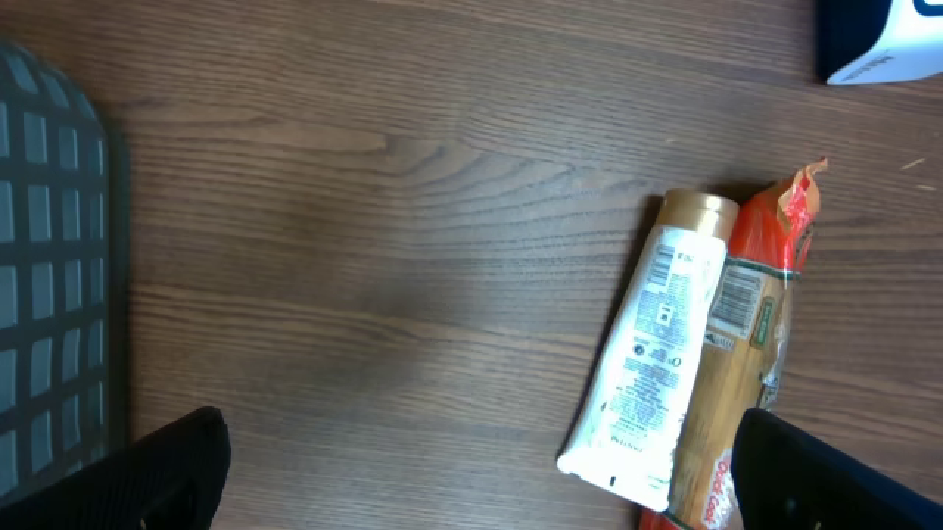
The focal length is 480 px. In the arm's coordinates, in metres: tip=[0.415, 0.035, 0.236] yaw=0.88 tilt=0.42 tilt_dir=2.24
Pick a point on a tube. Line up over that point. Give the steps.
Tube: at (616, 454)
Where the gripper would land: (439, 300)
Gap right in the image ~ 0.122 m
Gap up in the image ~ -0.104 m
Image right, in the arm's axes = (cos(yaw), sin(yaw)) = (cos(0.88), sin(0.88)) = (0.637, 0.771)
Image up, in the arm's axes = (-sin(yaw), cos(yaw)) = (-0.771, 0.637)
Move = gap right * image right + gap up * image up = 0.122 * (0.637, 0.771) + (-0.104) * (-0.771, 0.637) = (0.158, 0.028) m
Goal = tip + move = (0.415, 0.035) + (0.158, 0.028) = (0.573, 0.063) m
Length of the move = sqrt(0.158**2 + 0.028**2) = 0.160 m
Lined up to begin with (within 0.02 m)? 0.160 >= 0.02, so no
